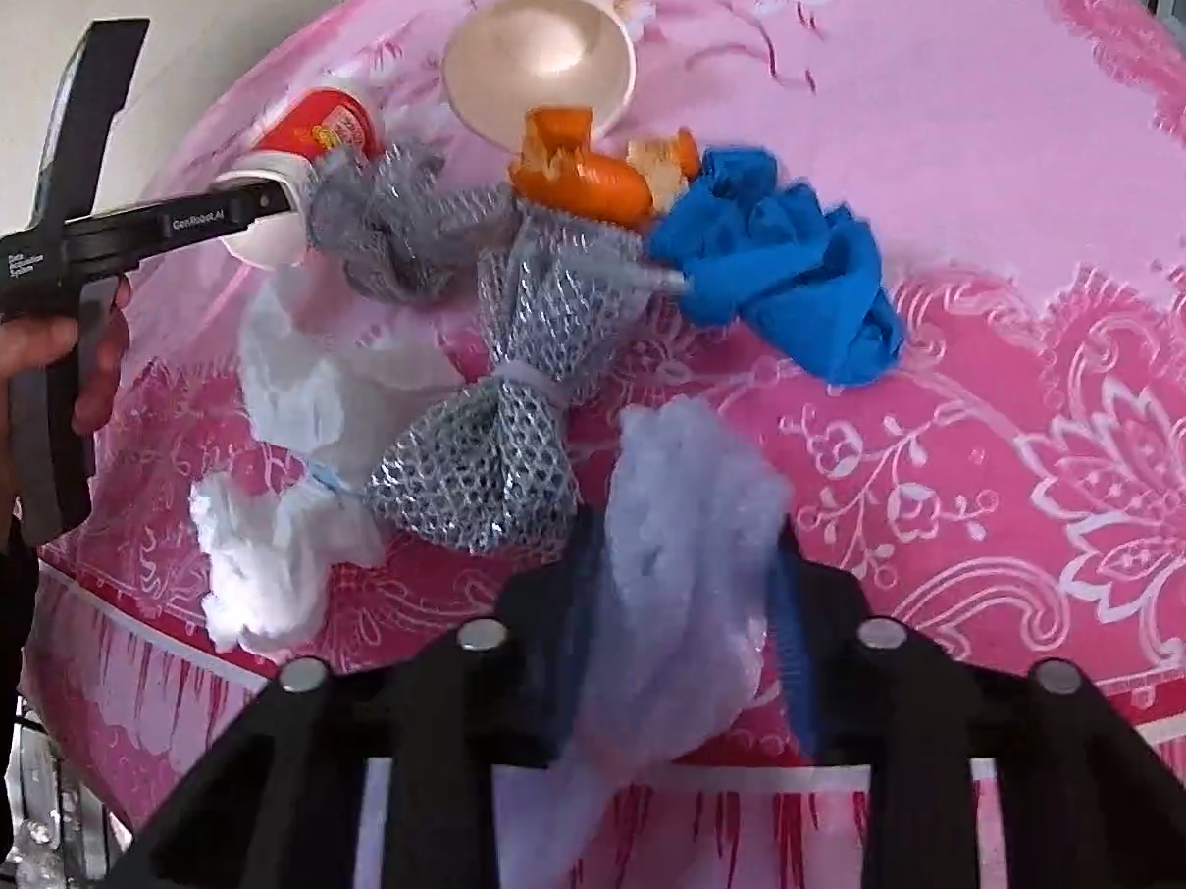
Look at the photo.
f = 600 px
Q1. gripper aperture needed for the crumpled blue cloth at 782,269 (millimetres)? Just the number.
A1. 40

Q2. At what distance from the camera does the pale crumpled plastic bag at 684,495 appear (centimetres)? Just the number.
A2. 10.8

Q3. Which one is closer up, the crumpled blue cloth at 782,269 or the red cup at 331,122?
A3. crumpled blue cloth

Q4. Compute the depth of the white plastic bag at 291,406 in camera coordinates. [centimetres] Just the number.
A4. 12.0

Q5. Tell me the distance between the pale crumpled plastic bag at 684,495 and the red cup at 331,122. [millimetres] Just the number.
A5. 244

